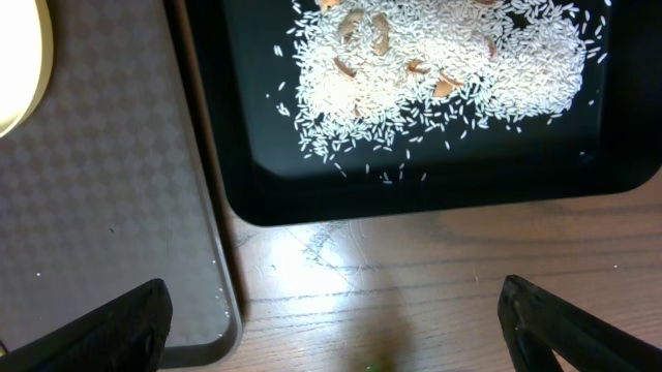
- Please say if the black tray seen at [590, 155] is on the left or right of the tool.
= right
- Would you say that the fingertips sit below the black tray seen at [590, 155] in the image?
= yes
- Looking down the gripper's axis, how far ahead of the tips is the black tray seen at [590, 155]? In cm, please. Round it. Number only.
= 15
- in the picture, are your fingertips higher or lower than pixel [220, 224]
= lower
